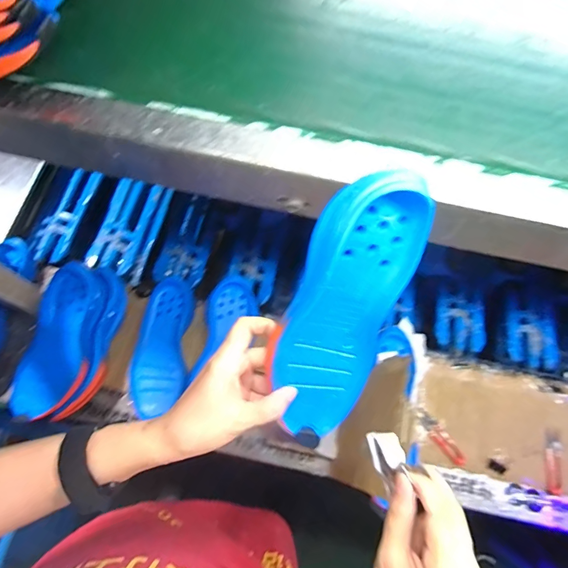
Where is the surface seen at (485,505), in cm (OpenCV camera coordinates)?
(31.6, 34.7, 59.6)

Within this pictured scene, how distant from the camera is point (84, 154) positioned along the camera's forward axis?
0.39m

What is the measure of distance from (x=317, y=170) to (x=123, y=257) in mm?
551

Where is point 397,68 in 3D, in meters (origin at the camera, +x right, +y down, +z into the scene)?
(0.122, -0.231, 0.406)

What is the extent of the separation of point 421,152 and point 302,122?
4.63 inches

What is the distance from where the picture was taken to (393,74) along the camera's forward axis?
40.3cm

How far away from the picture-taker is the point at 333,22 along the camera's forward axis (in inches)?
16.79

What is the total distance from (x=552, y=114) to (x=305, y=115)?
25.8 centimetres

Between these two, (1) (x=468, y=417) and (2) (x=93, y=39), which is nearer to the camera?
(2) (x=93, y=39)

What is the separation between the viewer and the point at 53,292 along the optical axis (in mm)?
576

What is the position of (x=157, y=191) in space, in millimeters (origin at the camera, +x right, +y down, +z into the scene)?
(-276, -201, 825)

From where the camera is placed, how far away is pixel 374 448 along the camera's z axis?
1.115 ft

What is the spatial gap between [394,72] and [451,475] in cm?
59.3

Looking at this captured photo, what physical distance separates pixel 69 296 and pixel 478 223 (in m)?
0.56

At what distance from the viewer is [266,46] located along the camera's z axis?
15.99 inches

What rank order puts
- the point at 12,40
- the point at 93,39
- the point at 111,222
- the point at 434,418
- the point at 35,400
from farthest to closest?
the point at 111,222
the point at 434,418
the point at 35,400
the point at 93,39
the point at 12,40

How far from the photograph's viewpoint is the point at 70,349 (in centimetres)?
57.7

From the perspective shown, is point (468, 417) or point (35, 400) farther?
point (468, 417)

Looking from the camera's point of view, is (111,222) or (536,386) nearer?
(536,386)

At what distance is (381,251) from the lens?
0.30 metres

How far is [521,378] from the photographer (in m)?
0.66

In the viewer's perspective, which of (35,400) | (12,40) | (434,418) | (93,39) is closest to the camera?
(12,40)

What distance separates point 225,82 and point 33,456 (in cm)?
37.7
